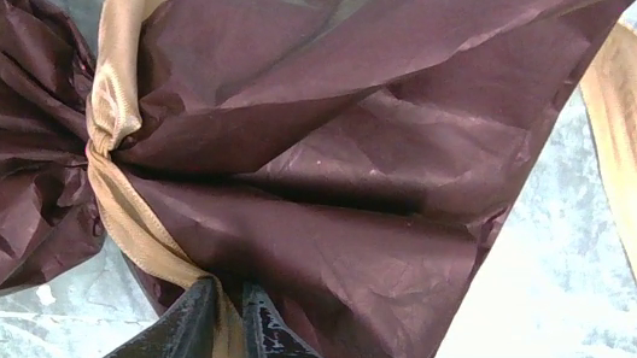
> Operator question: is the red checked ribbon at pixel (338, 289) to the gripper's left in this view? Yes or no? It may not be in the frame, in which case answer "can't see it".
can't see it
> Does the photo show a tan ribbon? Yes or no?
Yes.
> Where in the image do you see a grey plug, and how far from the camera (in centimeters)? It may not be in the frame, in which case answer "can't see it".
can't see it
